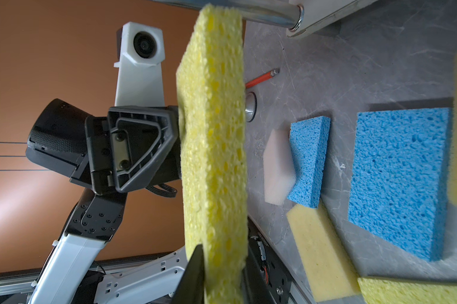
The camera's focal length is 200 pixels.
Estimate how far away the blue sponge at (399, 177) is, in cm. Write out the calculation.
Physical size ≈ 11.9 cm
Opposite edges: (394, 244), (406, 110)
Size in pixels = √((406 - 394)² + (244 - 110)²) = 135 px
Distance = focal length · physical size / size in pixels = 200 · 11.9 / 135 = 17.6 cm
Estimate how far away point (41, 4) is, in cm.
49.7
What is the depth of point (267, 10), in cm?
24.0
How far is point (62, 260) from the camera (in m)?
0.274
